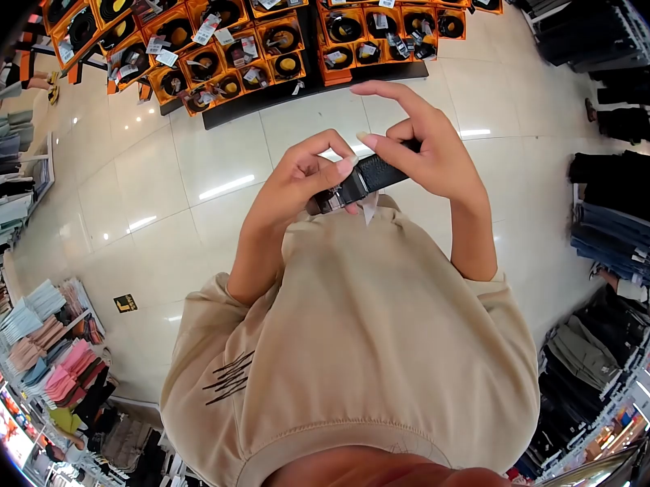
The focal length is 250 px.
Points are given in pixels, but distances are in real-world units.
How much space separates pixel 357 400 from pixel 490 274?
0.270m

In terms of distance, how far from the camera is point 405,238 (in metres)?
0.465

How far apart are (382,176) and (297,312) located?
170mm

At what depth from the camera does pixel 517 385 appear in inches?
7.20

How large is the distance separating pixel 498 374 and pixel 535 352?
0.280ft

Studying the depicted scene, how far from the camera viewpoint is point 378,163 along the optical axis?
0.241 meters

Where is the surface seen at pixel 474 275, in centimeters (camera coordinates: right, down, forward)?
(21.7, 4.6, 31.7)

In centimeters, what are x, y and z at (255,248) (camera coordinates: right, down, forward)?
(-8.1, 0.6, 28.6)

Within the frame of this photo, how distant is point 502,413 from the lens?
16.0 centimetres

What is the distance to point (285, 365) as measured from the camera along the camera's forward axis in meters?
0.209

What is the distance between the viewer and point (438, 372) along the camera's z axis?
20.3cm

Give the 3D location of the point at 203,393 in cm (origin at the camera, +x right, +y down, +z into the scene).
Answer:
(-12.1, 14.5, 19.3)

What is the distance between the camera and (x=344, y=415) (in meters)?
0.169

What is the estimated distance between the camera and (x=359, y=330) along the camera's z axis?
0.827ft

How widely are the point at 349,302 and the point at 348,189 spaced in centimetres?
13.3

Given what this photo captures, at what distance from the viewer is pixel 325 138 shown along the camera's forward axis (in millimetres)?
231

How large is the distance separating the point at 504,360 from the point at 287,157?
1.090 ft
